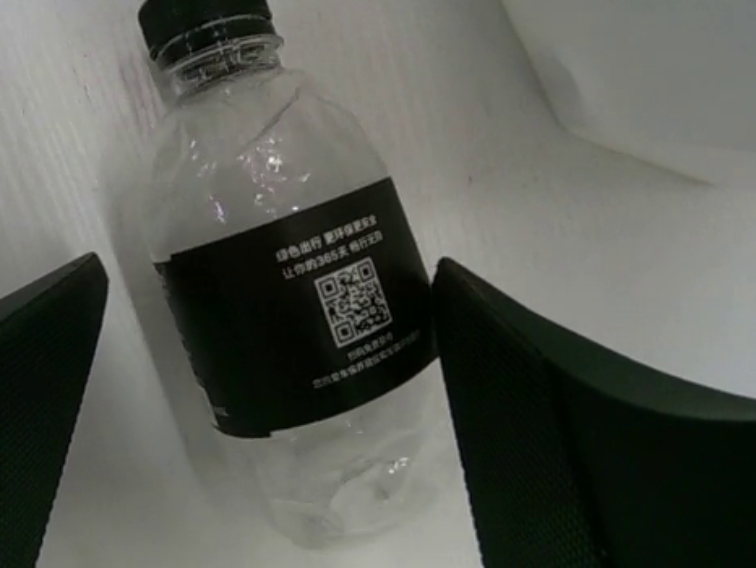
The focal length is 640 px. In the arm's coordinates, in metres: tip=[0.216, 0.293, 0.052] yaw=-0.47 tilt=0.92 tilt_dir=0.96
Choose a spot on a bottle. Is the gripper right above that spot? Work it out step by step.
Bottle: pixel (279, 237)
Spot straight below the gripper: (265, 273)
Offset right in the image ≈ 0.000 m
Offset up in the image ≈ 0.009 m
Image right, in the arm's axes = (cos(yaw), sin(yaw)) = (cos(-0.47), sin(-0.47)) = (0.892, -0.453)
Image up, in the arm's axes = (-sin(yaw), cos(yaw)) = (0.453, 0.892)
Move = offset right · image right + offset up · image up = 0.000 · (0.892, -0.453) + 0.009 · (0.453, 0.892) = (0.004, 0.008) m
New position = tip + move = (0.216, 0.293) + (0.004, 0.008) = (0.220, 0.301) m
Distance to move = √(0.004² + 0.008²) = 0.009 m
Lined up (within 0.02 m)? 0.009 < 0.02, so yes
